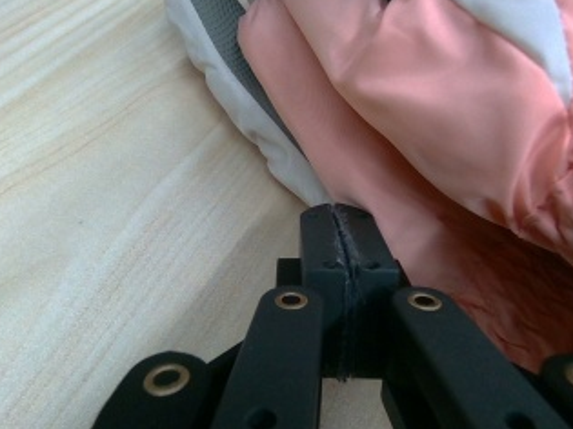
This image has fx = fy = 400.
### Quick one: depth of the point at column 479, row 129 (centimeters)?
Its depth is about 7.2 cm.

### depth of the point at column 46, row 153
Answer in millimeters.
Around 131 mm.

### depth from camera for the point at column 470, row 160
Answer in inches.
About 2.9 in from the camera.

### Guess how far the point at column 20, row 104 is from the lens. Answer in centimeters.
Roughly 13.7 cm.

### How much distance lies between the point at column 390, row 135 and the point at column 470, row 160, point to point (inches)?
The distance is about 0.7 in.

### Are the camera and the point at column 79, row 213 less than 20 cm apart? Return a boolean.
True

